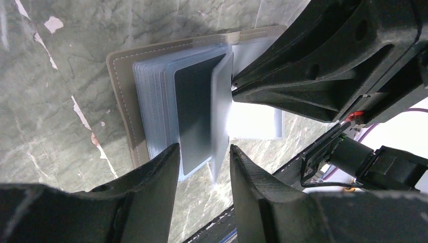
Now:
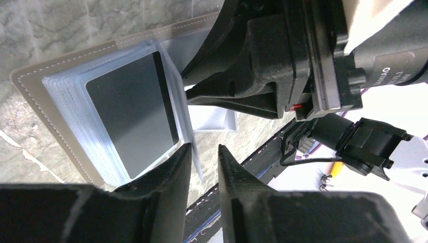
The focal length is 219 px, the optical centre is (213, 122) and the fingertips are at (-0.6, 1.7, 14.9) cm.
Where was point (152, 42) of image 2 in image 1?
[222, 45]
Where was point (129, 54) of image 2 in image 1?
[207, 52]
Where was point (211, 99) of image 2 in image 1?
[267, 95]
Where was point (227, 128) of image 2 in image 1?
[274, 135]
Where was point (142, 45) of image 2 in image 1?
[216, 46]
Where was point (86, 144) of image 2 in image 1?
[152, 135]
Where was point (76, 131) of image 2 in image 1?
[148, 119]
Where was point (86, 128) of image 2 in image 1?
[161, 117]
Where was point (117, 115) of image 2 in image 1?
[189, 108]
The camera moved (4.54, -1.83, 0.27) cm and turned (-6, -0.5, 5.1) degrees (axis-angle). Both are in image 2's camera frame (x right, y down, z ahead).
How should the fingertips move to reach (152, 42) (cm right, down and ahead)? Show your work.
Match in image 1: (222, 45)
Lens distortion: small
Without the rotation = (222, 45) rotated by (6, 0.5, -5.1) degrees = (216, 18)
Parallax in x = 216 - 152 = 64 px
Pixels from centre = 216 - 213 = 3 px
Depth = (focal length * move right - pixels from centre * move ahead) / parallax = (219 * 4.54 - 3 * 0.27) / 64 = (994.26 - 0.81) / 64 = 993.45 / 64 = 15.5 cm
Right of the camera = (x - centre x) * depth / focal length = (152 - 213) * 15.5 / 219 = -4.3 cm
Down from the camera = (y - centre y) * depth / focal length = (42 - 122) * 15.5 / 219 = -5.7 cm
From the fingertips = (right, down, depth) - fingertips = (-4.3, -5.7, 15.5) - (-0.6, 1.7, 14.9) = (-3.7, -7.4, 0.6) cm
Between the fingers? no
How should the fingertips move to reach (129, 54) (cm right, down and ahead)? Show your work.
Match in image 1: (207, 52)
Lens distortion: small
Without the rotation = (207, 52) rotated by (6, 0.5, -5.1) degrees = (201, 27)
Parallax in x = 201 - 129 = 72 px
Pixels from centre = 201 - 213 = -12 px
Depth = (focal length * move right - pixels from centre * move ahead) / parallax = (219 * 4.54 - (-12) * 0.27) / 72 = (994.26 - (-3.24)) / 72 = 997.5 / 72 = 13.9 cm
Right of the camera = (x - centre x) * depth / focal length = (129 - 213) * 13.9 / 219 = -5.3 cm
Down from the camera = (y - centre y) * depth / focal length = (54 - 122) * 13.9 / 219 = -4.3 cm
From the fingertips = (right, down, depth) - fingertips = (-5.3, -4.3, 13.9) - (-0.6, 1.7, 14.9) = (-4.7, -6.0, -1.0) cm
Between the fingers? no
